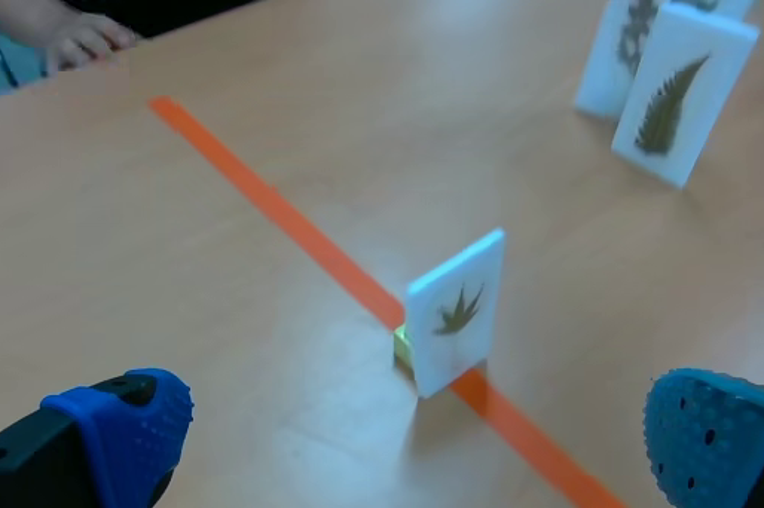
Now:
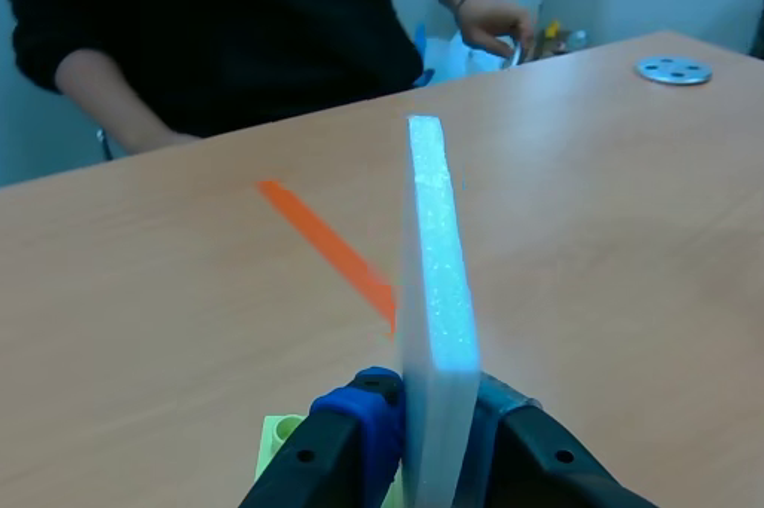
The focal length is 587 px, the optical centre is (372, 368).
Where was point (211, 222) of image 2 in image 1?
[114, 140]
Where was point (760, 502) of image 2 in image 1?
[521, 309]
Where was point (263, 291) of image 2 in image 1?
[163, 195]
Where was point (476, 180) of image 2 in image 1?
[337, 81]
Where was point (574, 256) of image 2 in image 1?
[413, 141]
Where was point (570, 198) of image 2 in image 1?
[415, 90]
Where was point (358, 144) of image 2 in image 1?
[236, 55]
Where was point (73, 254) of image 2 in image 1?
[0, 179]
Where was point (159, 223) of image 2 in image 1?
[69, 145]
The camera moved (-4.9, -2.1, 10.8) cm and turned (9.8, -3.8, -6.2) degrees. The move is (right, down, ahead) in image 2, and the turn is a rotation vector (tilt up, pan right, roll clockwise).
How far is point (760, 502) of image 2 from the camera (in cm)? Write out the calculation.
Same point in image 1: (521, 309)
Lens distortion: small
Corrected for the turn = (521, 309) rotated by (-9.8, 3.8, 6.2) degrees = (563, 428)
Shift in x = 563 − 760 = -197 px
Pixels from centre = 563 − 372 = 191 px
Depth = (focal length × move right − pixels from centre × move ahead) / shift = (587 × (-4.9) − 191 × 10.8) / (-197) = (-2876.3 − 2062.8) / (-197) = -4939.1 / (-197) = 25.1 cm
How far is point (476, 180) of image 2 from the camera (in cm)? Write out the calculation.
Same point in image 1: (337, 81)
Lens distortion: small
Corrected for the turn = (337, 81) rotated by (-9.8, 3.8, 6.2) degrees = (401, 197)
Shift in x = 401 − 476 = -75 px
Pixels from centre = 401 − 372 = 29 px
Depth = (focal length × move right − pixels from centre × move ahead) / shift = (587 × (-4.9) − 29 × 10.8) / (-75) = (-2876.3 − 313.2) / (-75) = -3189.5 / (-75) = 42.5 cm
